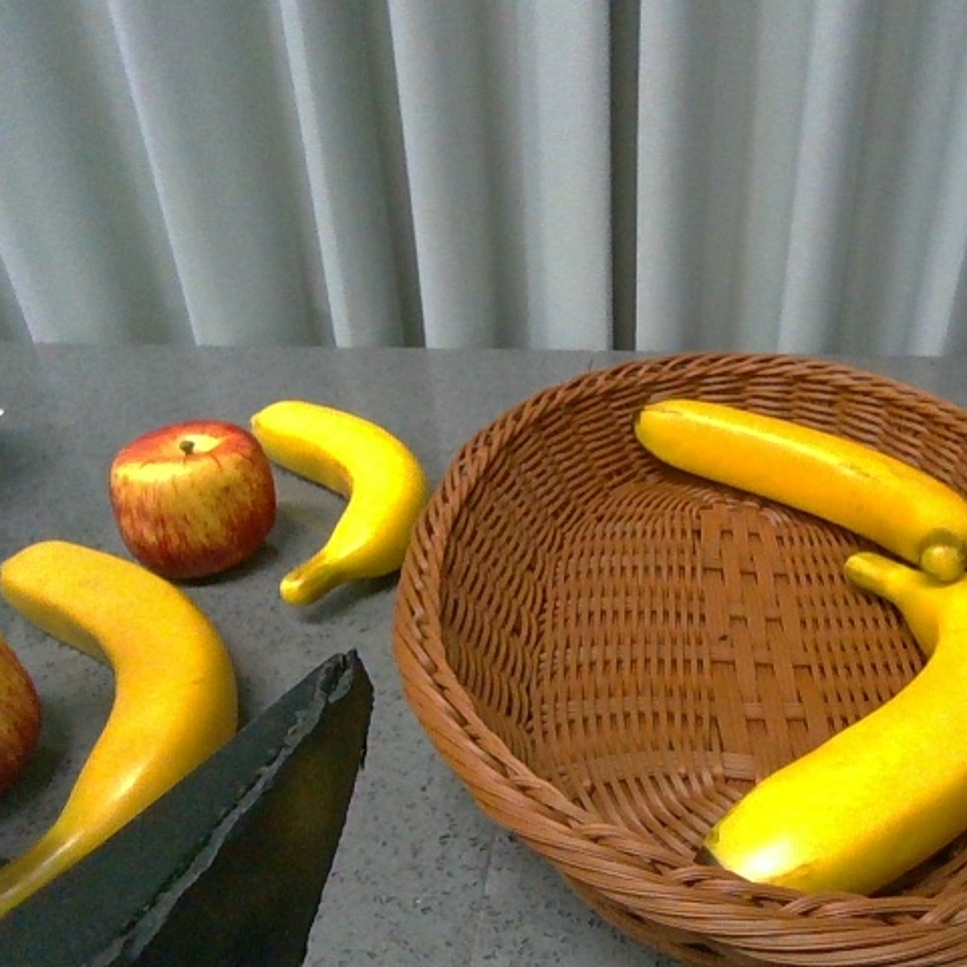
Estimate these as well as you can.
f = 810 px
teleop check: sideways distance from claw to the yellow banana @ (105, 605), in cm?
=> left by 20.3 centimetres
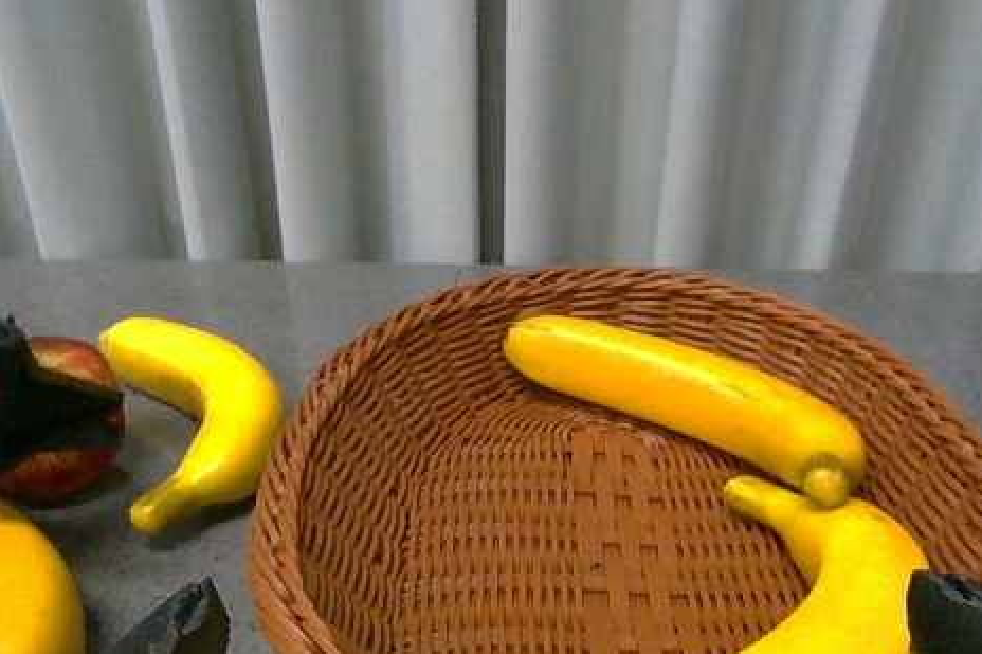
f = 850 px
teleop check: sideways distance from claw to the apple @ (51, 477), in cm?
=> left by 19.0 centimetres
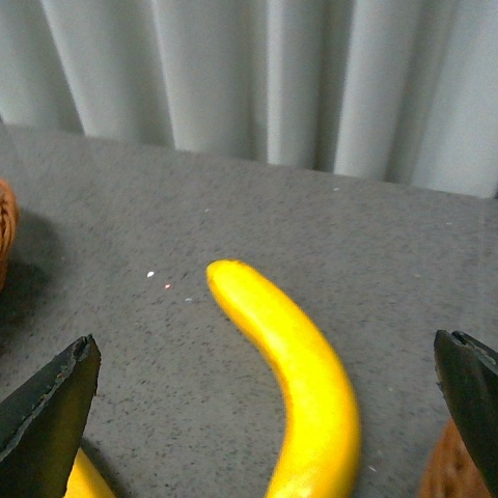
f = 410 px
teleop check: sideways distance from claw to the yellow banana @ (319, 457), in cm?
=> right by 4.0 centimetres
